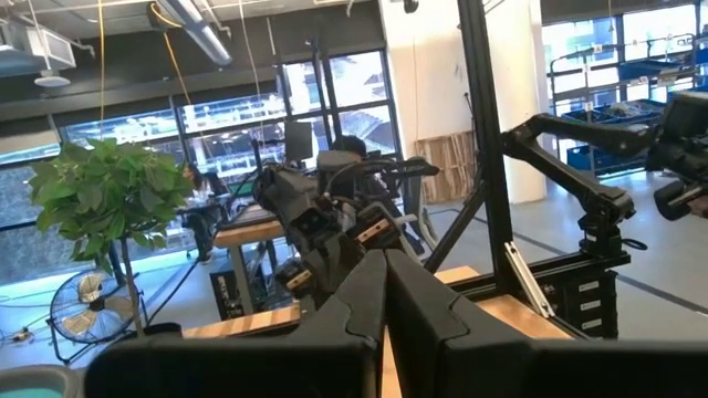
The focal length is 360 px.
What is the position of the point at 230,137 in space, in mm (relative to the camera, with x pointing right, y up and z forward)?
(-1384, 716, 3941)

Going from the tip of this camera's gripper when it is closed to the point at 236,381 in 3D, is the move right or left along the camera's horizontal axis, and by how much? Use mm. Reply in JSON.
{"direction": "left", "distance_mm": 22}

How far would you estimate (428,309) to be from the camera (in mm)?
68

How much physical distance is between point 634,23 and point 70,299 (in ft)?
21.066

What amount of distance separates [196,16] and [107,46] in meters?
1.526

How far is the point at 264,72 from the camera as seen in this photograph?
400.7 cm

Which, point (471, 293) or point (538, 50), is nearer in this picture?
point (471, 293)

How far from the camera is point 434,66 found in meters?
4.514

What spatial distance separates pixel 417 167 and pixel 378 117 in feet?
8.690

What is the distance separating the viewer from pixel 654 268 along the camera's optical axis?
8.232ft

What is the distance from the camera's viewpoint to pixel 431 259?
0.694 m

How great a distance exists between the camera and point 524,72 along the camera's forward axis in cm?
394.1

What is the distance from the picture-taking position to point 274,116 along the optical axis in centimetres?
401.2

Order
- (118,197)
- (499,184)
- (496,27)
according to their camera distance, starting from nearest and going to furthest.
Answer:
(118,197)
(499,184)
(496,27)

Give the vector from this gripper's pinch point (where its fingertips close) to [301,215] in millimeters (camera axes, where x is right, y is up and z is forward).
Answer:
(-82, 3, 363)

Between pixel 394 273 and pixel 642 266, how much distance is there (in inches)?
127.85

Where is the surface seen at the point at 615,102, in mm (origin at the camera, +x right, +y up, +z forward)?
(3140, 1216, 4295)

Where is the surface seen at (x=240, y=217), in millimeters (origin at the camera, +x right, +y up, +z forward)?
(-727, -92, 2251)

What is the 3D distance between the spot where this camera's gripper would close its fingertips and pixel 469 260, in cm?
313.6

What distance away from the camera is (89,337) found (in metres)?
2.617

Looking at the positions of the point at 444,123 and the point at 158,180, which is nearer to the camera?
the point at 158,180

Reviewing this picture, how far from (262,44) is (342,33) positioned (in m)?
1.011

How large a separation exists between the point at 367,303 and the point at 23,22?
520.9 cm

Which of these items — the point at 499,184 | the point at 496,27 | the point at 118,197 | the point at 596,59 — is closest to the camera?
the point at 118,197

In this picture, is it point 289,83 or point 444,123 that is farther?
point 444,123

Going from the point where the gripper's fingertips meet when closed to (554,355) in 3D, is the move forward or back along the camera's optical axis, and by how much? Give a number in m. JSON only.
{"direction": "back", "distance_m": 0.075}

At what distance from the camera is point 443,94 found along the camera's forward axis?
4.569 m
